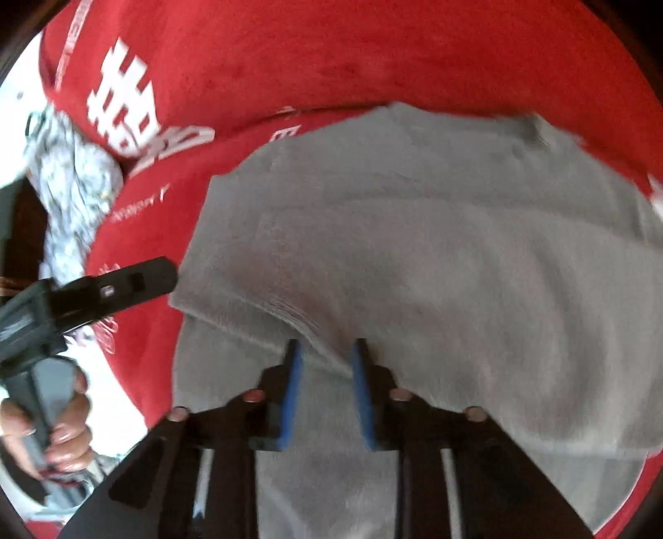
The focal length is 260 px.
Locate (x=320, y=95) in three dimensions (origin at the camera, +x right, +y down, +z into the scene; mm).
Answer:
(-5, -175, 195)

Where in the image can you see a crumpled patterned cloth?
[71,187]

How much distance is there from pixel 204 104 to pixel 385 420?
13.30 inches

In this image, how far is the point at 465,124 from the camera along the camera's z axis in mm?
155

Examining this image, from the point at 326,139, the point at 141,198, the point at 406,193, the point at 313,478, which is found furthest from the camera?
the point at 141,198

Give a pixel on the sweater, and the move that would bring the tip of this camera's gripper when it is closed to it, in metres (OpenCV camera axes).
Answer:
[456, 249], offset (0.074, -0.055, 0.002)

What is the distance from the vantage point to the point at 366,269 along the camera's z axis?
150mm

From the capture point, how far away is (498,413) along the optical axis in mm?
95

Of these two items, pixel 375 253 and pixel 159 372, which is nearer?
pixel 375 253

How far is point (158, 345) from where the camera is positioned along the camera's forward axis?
10.20 inches

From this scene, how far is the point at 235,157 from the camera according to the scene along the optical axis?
28.3cm

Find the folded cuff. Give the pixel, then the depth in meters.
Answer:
(323,344), 0.135 meters

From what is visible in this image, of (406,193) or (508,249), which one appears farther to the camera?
(406,193)

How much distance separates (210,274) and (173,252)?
0.521 ft

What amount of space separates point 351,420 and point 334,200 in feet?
0.470

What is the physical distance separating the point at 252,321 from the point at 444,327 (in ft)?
0.377

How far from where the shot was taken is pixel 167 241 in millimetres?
303

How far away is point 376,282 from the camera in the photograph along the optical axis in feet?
0.476

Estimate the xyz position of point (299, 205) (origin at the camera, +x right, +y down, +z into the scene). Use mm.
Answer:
(-20, -57, 184)

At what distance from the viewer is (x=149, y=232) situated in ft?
1.098
